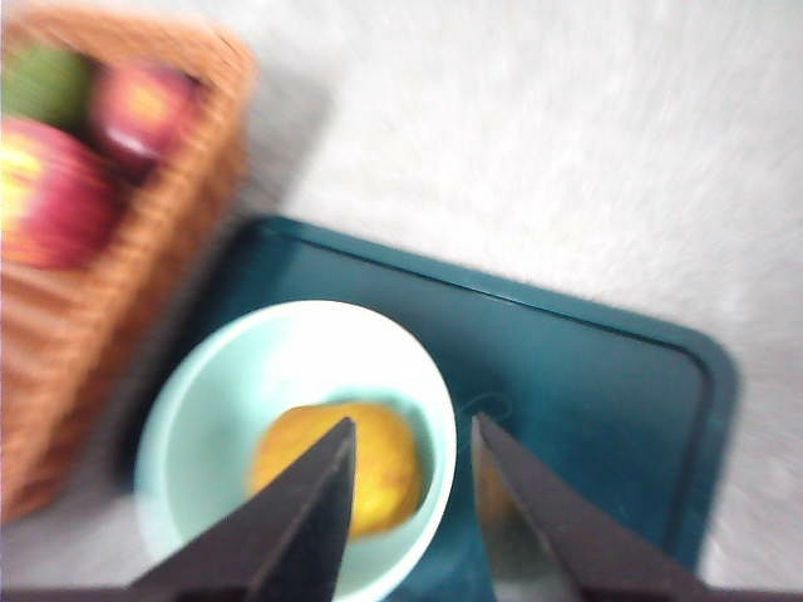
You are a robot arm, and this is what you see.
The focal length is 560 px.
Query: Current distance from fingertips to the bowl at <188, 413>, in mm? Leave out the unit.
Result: 149
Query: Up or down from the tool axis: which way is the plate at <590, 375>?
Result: down
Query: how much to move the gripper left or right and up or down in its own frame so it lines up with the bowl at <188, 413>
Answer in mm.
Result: left: 94, then down: 58
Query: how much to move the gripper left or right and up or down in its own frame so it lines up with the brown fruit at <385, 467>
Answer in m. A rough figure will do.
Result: left: 0.01, then down: 0.07
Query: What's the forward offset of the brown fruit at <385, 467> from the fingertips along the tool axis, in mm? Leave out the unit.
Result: 79
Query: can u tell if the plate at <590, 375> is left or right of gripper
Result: right
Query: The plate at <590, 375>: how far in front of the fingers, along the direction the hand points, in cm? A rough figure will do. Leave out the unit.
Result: 13
